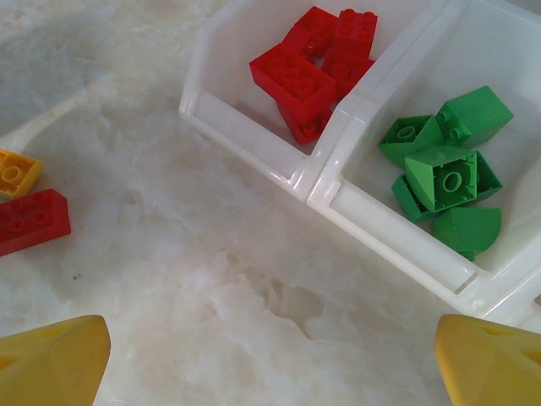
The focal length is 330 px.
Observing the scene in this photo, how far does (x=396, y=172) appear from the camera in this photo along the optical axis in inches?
10.11

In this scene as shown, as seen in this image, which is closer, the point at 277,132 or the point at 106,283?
the point at 106,283

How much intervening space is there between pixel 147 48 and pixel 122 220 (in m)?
0.180

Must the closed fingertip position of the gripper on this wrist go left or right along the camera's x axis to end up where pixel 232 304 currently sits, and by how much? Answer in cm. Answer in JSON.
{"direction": "left", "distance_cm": 2.7}

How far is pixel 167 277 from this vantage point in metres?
0.234

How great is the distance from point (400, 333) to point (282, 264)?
0.292 feet

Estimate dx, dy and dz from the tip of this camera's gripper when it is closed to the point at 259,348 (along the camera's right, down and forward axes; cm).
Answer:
(-0.8, 5.6, 12.0)

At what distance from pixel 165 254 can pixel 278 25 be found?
0.677ft

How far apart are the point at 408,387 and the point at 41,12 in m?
0.478

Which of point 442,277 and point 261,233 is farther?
point 261,233

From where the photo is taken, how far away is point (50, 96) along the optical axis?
30.2 centimetres

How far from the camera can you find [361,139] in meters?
0.196

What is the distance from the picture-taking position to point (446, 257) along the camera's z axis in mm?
188

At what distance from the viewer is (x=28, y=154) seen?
27.8 cm

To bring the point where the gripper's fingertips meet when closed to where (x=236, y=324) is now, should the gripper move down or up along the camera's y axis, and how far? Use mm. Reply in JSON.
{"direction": "down", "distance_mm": 43}

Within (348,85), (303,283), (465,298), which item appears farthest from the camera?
(348,85)

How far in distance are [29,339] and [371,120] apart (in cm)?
17.8

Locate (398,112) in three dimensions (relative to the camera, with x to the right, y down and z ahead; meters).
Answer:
(0.099, -0.073, 0.257)

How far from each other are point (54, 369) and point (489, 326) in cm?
10.2

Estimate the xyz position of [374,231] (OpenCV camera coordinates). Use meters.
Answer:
(0.064, 0.015, 0.204)

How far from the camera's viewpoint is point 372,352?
211 millimetres

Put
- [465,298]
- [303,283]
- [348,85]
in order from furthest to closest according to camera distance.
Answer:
[348,85], [303,283], [465,298]

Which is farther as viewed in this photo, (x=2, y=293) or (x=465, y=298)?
(x=2, y=293)

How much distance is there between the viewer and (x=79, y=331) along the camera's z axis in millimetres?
81

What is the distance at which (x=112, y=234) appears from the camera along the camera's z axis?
0.813 feet

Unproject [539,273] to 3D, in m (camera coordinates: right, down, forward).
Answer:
(0.134, 0.033, 0.164)

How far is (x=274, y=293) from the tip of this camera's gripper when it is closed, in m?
0.136
